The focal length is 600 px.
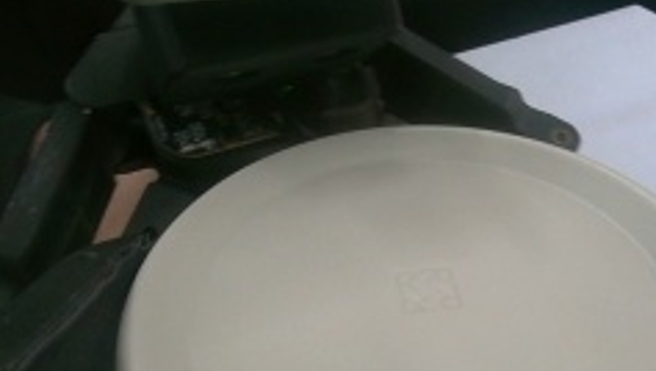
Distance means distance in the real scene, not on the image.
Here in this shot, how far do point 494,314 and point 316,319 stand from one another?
0.071 ft

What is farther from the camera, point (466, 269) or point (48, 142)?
point (48, 142)

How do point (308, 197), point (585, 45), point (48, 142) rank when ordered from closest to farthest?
point (308, 197)
point (48, 142)
point (585, 45)

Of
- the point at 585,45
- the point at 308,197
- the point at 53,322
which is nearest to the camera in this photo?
the point at 53,322

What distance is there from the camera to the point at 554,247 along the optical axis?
0.079m

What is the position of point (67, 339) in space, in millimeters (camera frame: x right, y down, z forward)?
(-29, 17, 68)

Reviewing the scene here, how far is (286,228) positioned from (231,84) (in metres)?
0.036

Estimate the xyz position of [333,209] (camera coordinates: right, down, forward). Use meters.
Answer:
(0.001, 0.004, 0.087)

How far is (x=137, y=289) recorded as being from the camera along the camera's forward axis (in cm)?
7.7

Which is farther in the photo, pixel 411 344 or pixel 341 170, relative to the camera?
pixel 341 170

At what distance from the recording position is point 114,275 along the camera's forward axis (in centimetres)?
8.0

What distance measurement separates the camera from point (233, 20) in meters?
0.098

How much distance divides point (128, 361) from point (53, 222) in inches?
2.17

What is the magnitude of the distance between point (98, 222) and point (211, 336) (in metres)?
0.071

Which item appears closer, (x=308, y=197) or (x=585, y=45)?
(x=308, y=197)

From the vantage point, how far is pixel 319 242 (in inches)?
3.25

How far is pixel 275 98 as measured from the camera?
125 millimetres

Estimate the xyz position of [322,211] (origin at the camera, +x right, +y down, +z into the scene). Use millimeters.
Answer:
(-1, 4, 87)

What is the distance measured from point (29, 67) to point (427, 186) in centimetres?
105.5

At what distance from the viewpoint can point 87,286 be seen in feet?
0.250

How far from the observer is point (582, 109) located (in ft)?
1.412

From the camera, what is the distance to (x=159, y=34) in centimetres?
9.7

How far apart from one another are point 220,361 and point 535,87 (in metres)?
0.444
